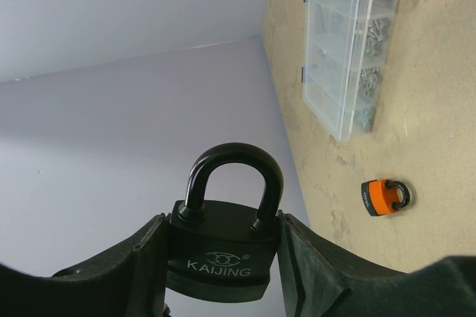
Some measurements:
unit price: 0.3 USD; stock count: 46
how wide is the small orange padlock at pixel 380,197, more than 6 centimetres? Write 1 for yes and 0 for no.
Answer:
0
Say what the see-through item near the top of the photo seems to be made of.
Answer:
Clear plastic
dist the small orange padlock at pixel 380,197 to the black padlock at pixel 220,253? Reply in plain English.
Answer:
Measured point to point, the small orange padlock at pixel 380,197 and the black padlock at pixel 220,253 are 28.5 centimetres apart.
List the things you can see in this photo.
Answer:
A large black padlock, a small orange and black padlock, and a clear case holding small metal pieces on a tan surface.
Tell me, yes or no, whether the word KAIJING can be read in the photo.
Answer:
Yes, it can.
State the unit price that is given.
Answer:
0.3 USD
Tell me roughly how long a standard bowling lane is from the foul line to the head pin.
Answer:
It is about 60 feet, or roughly 18.3 metres, long.
